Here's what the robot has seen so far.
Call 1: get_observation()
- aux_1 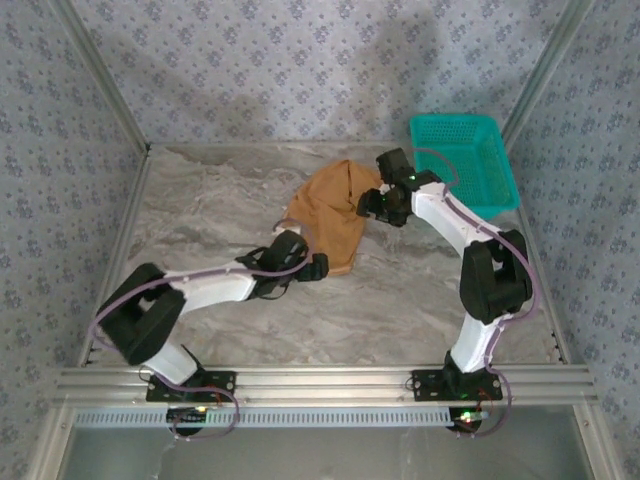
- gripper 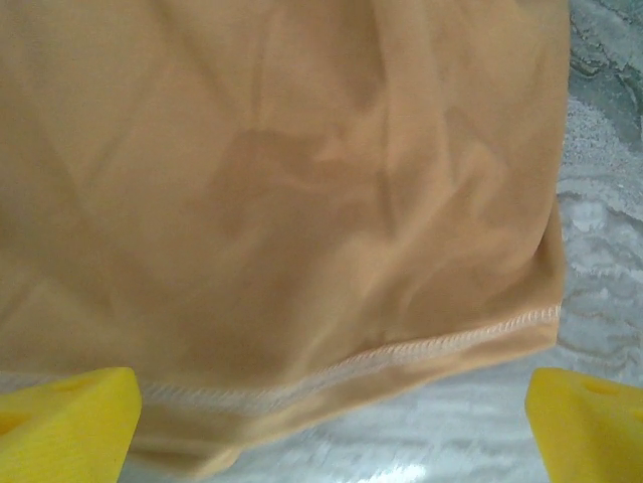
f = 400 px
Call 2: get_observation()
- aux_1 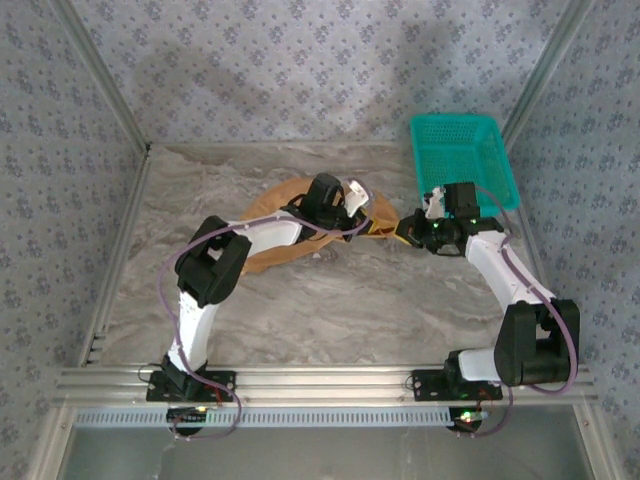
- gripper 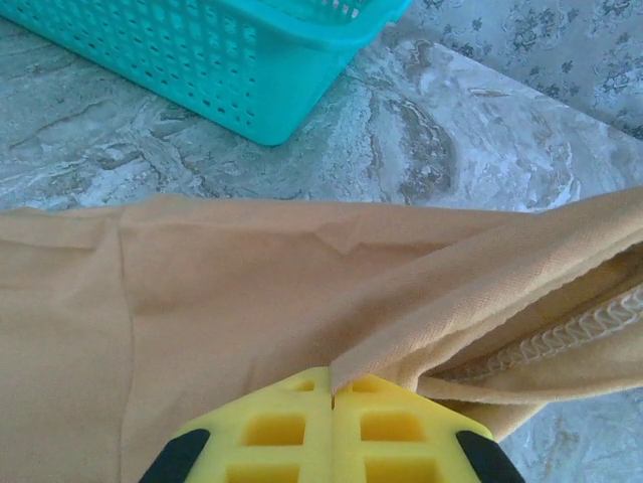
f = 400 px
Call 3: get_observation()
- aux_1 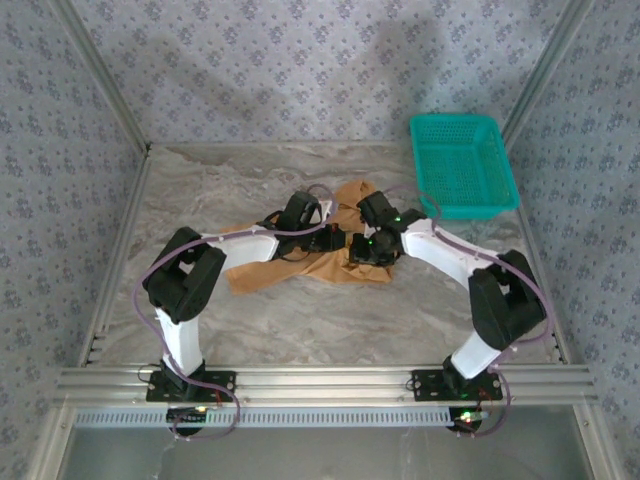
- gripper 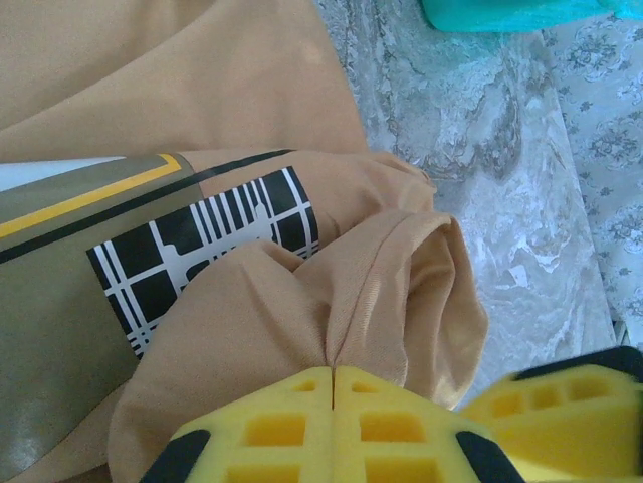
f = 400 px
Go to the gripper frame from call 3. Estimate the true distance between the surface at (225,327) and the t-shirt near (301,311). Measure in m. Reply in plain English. A straight line from the surface at (225,327) to the t-shirt near (301,311) would be 0.021 meters long.
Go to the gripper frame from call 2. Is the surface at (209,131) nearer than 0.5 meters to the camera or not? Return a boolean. True
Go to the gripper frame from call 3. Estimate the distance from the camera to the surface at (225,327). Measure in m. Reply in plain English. The distance from the camera to the surface at (225,327) is 0.105 meters.
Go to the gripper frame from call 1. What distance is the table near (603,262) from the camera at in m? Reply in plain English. The camera is separated from the table near (603,262) by 0.188 meters.
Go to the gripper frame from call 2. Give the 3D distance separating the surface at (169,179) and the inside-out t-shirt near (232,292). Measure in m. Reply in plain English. A string stretched from the surface at (169,179) to the inside-out t-shirt near (232,292) would measure 0.095 meters.
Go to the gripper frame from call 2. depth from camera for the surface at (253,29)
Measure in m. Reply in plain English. The image puts the surface at (253,29) at a depth of 0.183 meters.
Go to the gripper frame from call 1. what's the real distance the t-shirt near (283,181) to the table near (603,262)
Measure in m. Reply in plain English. As the crow flies, the t-shirt near (283,181) to the table near (603,262) is 0.160 meters.
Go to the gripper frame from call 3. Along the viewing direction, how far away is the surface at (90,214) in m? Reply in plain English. The surface at (90,214) is at a depth of 0.104 meters.
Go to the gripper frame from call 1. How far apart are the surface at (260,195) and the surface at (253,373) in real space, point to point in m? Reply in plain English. From the surface at (260,195) to the surface at (253,373) it is 0.059 meters.
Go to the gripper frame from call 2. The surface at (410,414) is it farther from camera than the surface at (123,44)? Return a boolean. False
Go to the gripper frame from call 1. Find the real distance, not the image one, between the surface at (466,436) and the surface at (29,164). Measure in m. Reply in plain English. The 3D distance between the surface at (466,436) and the surface at (29,164) comes to 0.174 meters.
